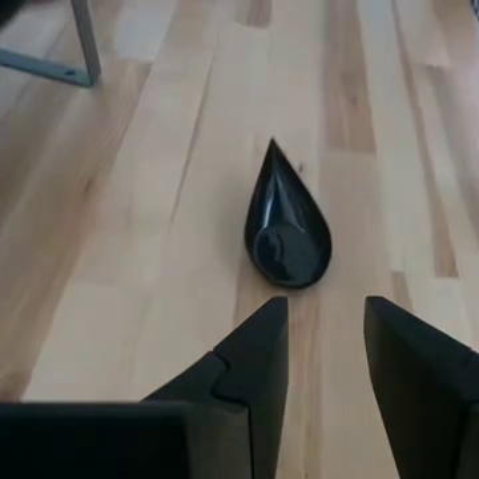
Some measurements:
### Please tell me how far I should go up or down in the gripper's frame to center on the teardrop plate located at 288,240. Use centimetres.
down: 2.8 cm

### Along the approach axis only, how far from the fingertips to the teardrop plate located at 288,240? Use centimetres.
13.8 cm

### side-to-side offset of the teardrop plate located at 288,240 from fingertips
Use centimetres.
left: 1.2 cm

